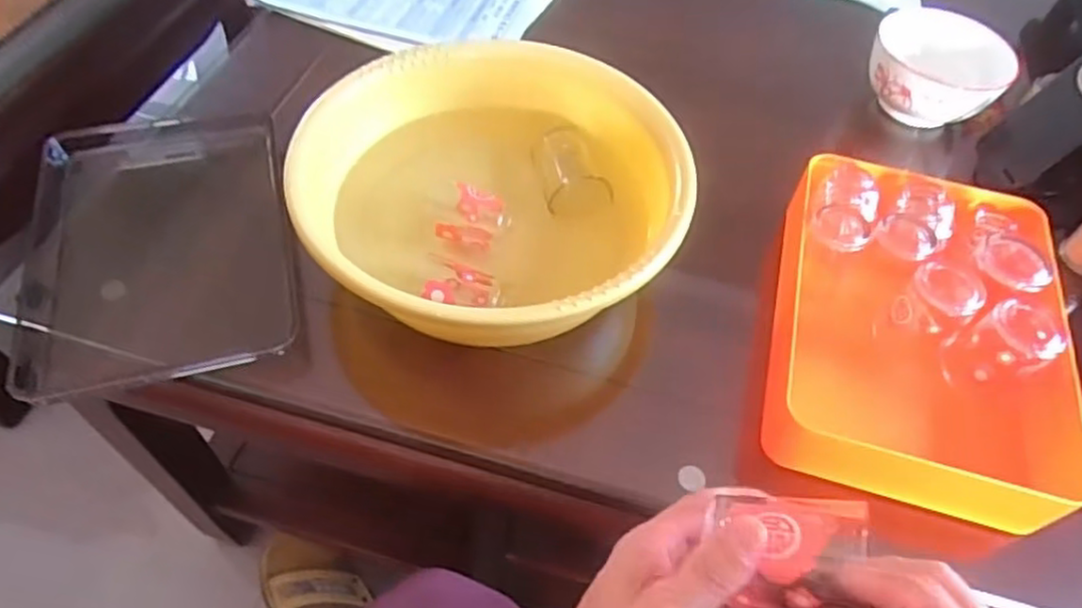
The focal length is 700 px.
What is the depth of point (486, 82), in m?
0.516
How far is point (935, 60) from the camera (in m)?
0.680
